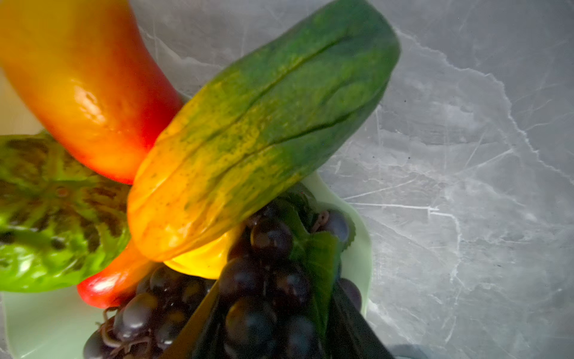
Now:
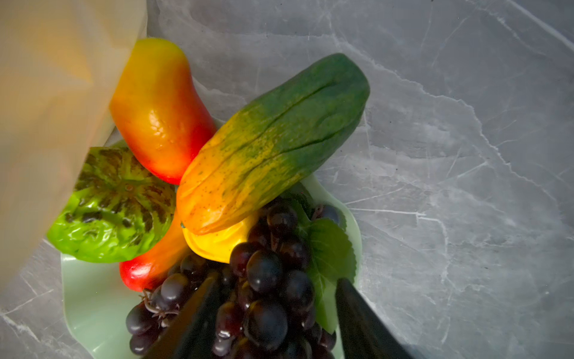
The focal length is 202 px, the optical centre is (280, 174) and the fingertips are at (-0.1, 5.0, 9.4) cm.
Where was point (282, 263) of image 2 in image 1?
[275, 310]
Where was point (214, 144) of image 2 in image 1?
[172, 132]
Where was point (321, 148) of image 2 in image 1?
[330, 136]
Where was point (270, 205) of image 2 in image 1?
[259, 213]
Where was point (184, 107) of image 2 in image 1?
[127, 75]
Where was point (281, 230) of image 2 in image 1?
[270, 254]
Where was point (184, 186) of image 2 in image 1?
[133, 193]
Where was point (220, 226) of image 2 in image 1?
[187, 249]
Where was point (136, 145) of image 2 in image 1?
[57, 134]
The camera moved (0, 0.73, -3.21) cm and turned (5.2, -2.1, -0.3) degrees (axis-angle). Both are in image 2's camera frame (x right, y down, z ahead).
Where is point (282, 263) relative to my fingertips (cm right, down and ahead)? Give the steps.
Same point in image 1: (275, 310)
Lens distortion: small
Without the rotation = (275, 310) rotated by (-5.2, 2.1, 0.3) degrees = (282, 338)
Parallax in y = 338 − 263 = 75 px
Pixels from centre = 338 − 174 = 164 px
Depth = (focal length × move down − pixels from centre × move ahead) / parallax = (202 × 0.73 − 164 × (-3.21)) / 75 = (147.46 − (-526.44)) / 75 = 673.9 / 75 = 9.0 cm
Right of the camera ≈ 0.1 cm
Down from the camera ≈ 3.7 cm
Offset = (right, down, depth) − fingertips = (0.1, 3.7, 9.0) − (-0.1, 5.0, 9.4) = (0.2, -1.3, -0.4) cm
Would closing now pinch that exact spot? maybe
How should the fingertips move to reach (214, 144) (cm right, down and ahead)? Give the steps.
Same point in image 1: (172, 132)
Lens distortion: small
Without the rotation = (172, 132) rotated by (-5.2, 2.1, 0.3) degrees = (183, 151)
Parallax in x = 183 − 214 = -31 px
Pixels from centre = 183 − 280 = -97 px
Depth = (focal length × move right − pixels from centre × move ahead) / parallax = (202 × 0 − (-97) × (-3.21)) / (-31) = (0 − 311.37) / (-31) = -311.37 / (-31) = 10.0 cm
Right of the camera = (x − centre x) × depth / focal length = (214 − 280) × 10.0 / 202 = -3.3 cm
Down from the camera = (y − centre y) × depth / focal length = (144 − 174) × 10.0 / 202 = -1.5 cm
Offset = (right, down, depth) − fingertips = (-3.3, -1.5, 10.0) − (-0.1, 5.0, 9.4) = (-3.2, -6.5, 0.6) cm
Would closing now pinch that exact spot? no
